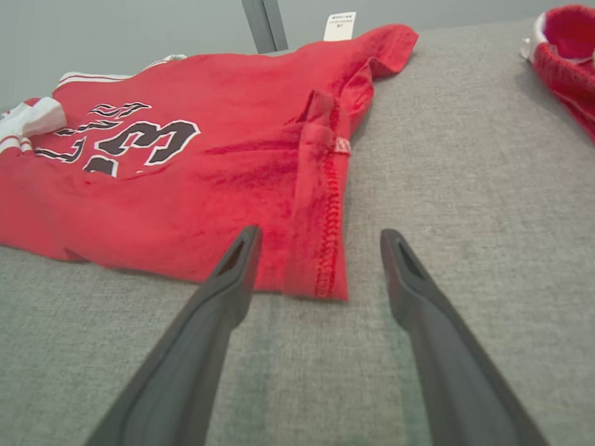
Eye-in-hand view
[request] Tell me how far into the scene the surface at 157,51 sits, measured from the camera. (in cm)
[reply] 64.8 cm.
[request] what is distance of the surface at 330,248 to the camera
(in cm)
[reply] 11.0 cm.
[request] Which is farther away in this picture, the surface at 50,26 or the surface at 440,247?
[reply] The surface at 50,26.
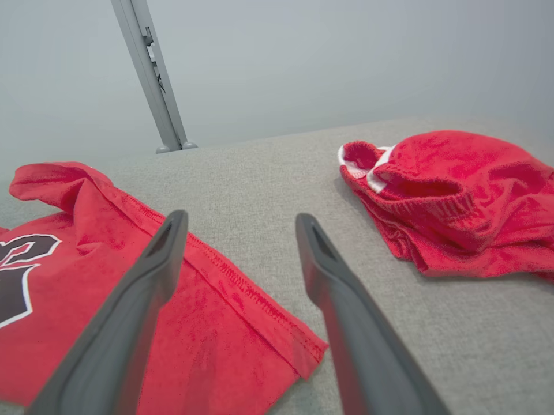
[request] Tell me how far into the scene the surface at 500,180 sits, measured from the camera. (in cm)
[reply] 21.5 cm.
[request] what is distance of the surface at 69,184 to the camera
(in cm)
[reply] 21.5 cm.
[request] Which is farther away in this picture, the surface at 530,252 or the surface at 97,267?
[reply] The surface at 530,252.
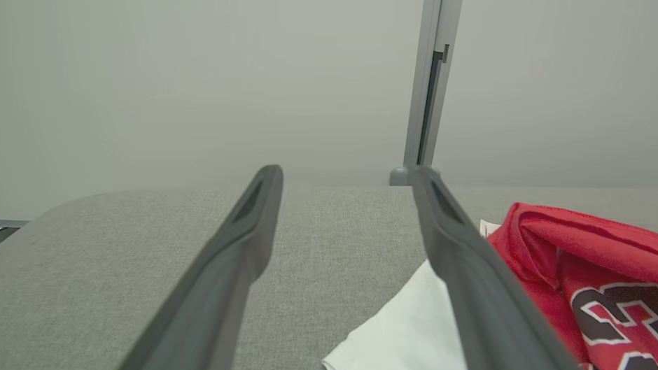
[request] Tell me how far into the scene the surface at 398,275 sits, measured from the camera. (in cm)
[reply] 29.8 cm.
[request] what is distance of the surface at 331,346 to the camera
(in cm)
[reply] 24.5 cm.
[request] Which is farther away in this picture, the surface at 374,119 or the surface at 359,347?
[reply] The surface at 374,119.
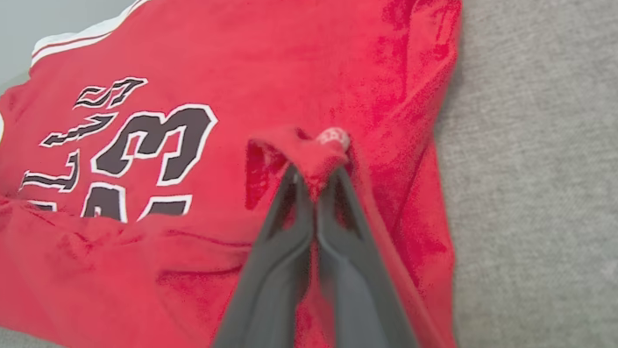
[request] Tell me how far into the scene the surface at 588,211 sits, measured from the camera. (in cm)
[reply] 11.2 cm.
[request] what is distance of the surface at 204,224 to the camera
(in cm)
[reply] 16.4 cm.
[request] Which is farther away in this picture, the surface at 131,226 or the surface at 219,242?
[reply] The surface at 131,226.
